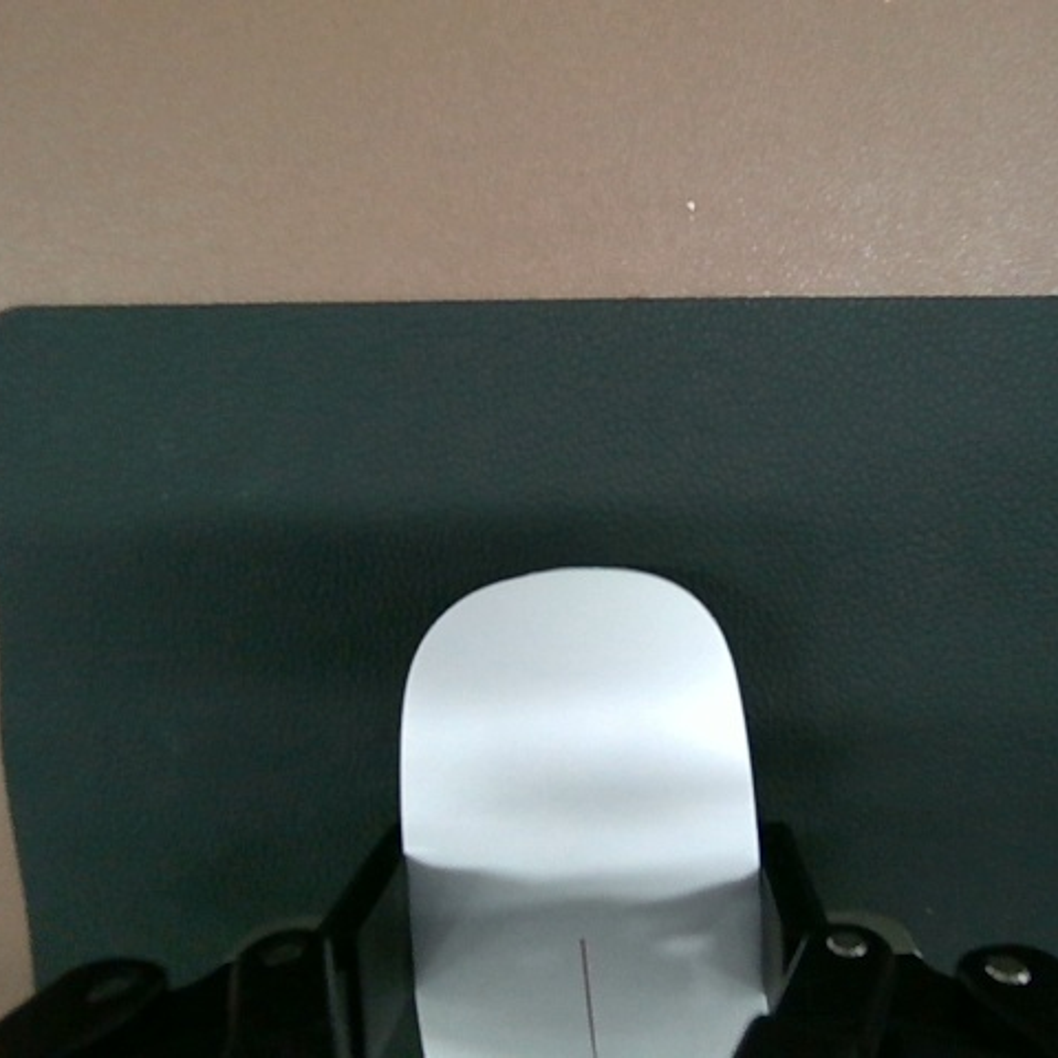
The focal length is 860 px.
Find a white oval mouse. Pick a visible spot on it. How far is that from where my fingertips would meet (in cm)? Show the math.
Where the fingertips would meet: at (592, 861), depth ≈ 16.4 cm
White oval mouse: at (578, 805), depth ≈ 14.2 cm
Forward = object depth - fingertip depth = 14.2 - 16.4 = -2.2 cm
Right of the fingertips ≈ -0.1 cm
Down from the fingertips ≈ -1.8 cm
Straight-line distance = sqrt(forward^2 + right^2 + down^2) = sqrt((-2.2)^2 + (-0.1)^2 + (-1.8)^2) = 2.8 cm
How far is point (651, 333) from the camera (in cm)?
15.2
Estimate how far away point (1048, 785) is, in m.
0.163
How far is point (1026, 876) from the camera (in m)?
0.165
